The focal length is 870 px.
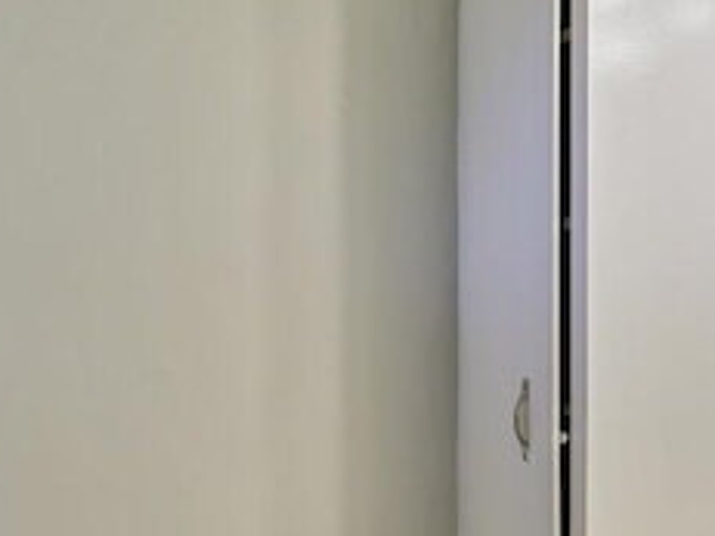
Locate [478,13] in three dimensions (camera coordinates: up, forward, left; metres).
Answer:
(0.47, 1.62, -0.24)

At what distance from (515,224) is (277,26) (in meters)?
0.56

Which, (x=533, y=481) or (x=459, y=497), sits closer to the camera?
(x=533, y=481)

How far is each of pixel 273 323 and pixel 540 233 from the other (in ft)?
1.68

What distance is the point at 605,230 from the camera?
1298mm

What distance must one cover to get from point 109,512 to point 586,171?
0.94 metres

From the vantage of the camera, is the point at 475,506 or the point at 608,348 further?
the point at 475,506

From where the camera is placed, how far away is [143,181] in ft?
5.04

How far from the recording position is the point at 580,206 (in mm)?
1301

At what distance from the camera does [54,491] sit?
1.48 metres

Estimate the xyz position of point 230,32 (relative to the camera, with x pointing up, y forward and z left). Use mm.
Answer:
(400, 1592, 195)

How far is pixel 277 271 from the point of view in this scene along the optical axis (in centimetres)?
160

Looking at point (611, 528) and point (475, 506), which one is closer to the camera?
point (611, 528)

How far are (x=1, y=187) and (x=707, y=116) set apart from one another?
3.67 ft

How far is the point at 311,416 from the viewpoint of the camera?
5.30 ft

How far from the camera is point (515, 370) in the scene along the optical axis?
1443mm

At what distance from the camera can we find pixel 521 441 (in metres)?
1.41

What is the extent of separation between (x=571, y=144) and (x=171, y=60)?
682 mm

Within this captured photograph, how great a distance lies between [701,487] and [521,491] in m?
0.30

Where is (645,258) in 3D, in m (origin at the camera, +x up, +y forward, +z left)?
(0.02, 1.32, -0.46)

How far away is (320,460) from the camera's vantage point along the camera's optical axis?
63.8 inches
